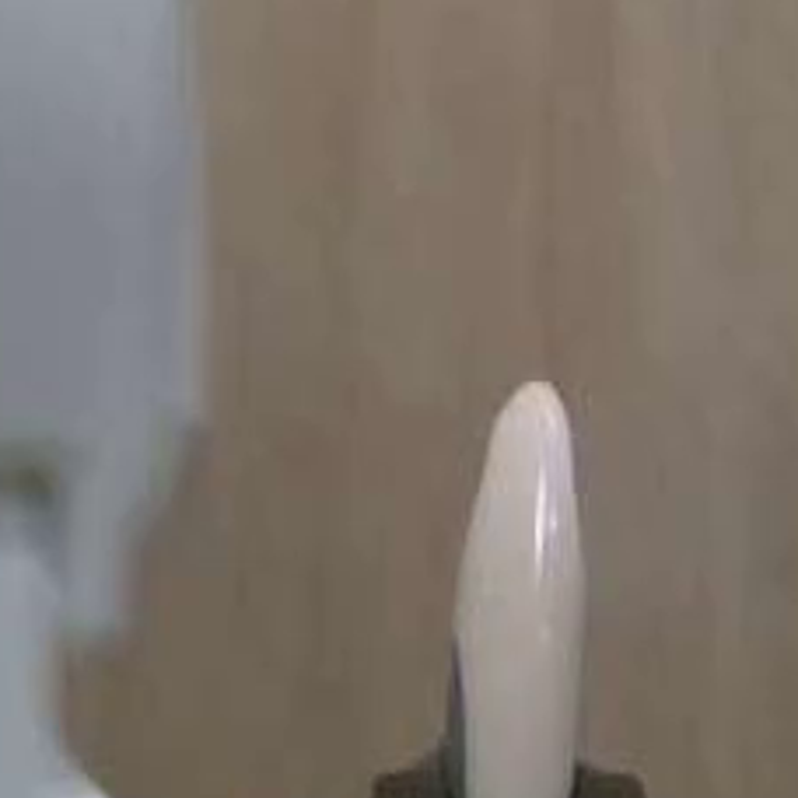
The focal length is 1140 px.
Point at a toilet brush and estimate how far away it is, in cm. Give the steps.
Pixel: (509, 645)
Edges: (453, 661), (582, 661)
Span in the image = 582 - 453 = 129 px
Physical span ≈ 2.1 cm
Depth = focal length · physical span / span in the image = 1140 · 2.1 / 129 = 18.6 cm
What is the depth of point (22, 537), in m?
0.311
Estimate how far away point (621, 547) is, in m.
0.491
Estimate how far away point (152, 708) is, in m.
0.596
